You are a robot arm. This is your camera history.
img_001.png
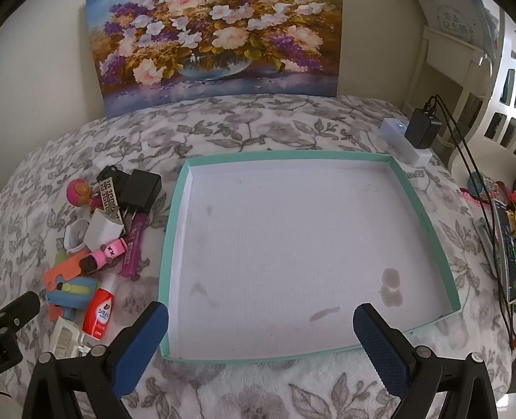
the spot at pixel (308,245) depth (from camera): 22.1cm
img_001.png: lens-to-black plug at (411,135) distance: 30.6cm
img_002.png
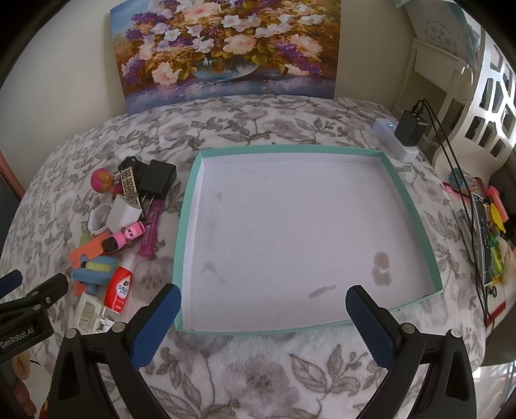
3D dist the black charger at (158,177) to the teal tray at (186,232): 9.9cm
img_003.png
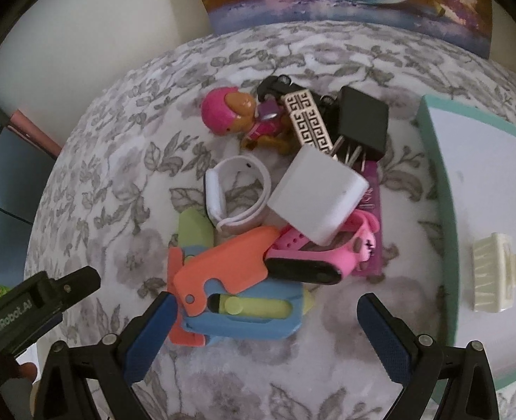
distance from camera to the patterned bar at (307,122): 13.2cm
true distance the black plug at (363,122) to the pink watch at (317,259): 10.1cm
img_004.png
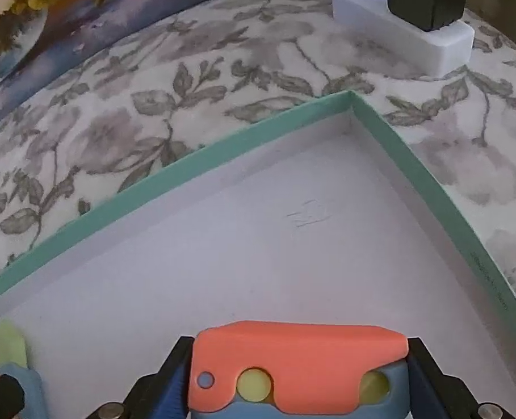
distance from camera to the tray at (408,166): 14.3cm
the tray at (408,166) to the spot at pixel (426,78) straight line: 10.3cm
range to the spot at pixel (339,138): 18.2cm
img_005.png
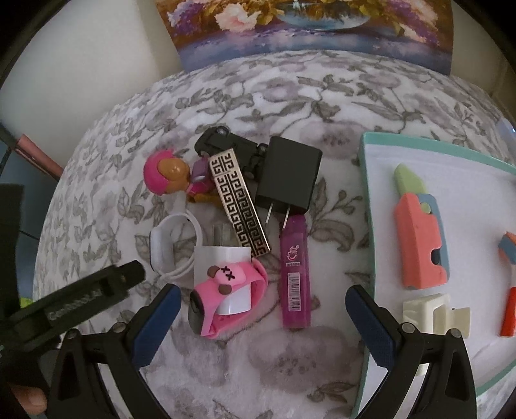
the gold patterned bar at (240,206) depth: 13.5cm
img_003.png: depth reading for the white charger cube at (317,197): 10.5cm
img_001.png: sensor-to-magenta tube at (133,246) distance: 21.7cm
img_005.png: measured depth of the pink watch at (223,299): 9.7cm
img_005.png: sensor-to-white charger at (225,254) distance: 10.9cm
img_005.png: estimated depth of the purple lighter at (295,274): 12.8cm
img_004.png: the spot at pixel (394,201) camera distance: 15.8cm
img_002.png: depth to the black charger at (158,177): 23.5cm
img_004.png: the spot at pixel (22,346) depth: 15.9cm
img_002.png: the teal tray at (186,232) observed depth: 20.1cm
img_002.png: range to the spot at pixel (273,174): 26.5cm
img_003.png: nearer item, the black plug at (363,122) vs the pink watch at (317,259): The pink watch
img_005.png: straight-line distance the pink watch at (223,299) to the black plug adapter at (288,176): 8.9cm
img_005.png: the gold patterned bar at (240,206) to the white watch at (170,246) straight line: 8.0cm
